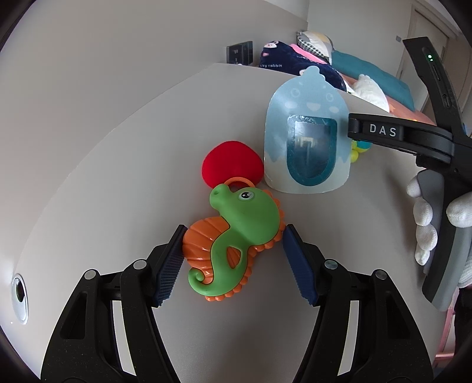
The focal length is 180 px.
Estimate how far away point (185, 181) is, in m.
0.15
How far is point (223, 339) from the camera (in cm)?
8.1
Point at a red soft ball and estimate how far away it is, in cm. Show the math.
Pixel: (232, 163)
Edge pixels: (202, 165), (262, 162)
Size in pixels = √((262 − 202)² + (165 − 162)²) = 60 px
Physical size ≈ 4.7 cm
Depth = focal length × physical size ÷ size in pixels = 180 × 4.7 ÷ 60 = 14.1 cm
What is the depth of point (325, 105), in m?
0.12
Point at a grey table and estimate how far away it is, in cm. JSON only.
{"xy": [103, 177], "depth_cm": 15.4}
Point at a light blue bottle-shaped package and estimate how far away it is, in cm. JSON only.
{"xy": [307, 147], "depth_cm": 13.1}
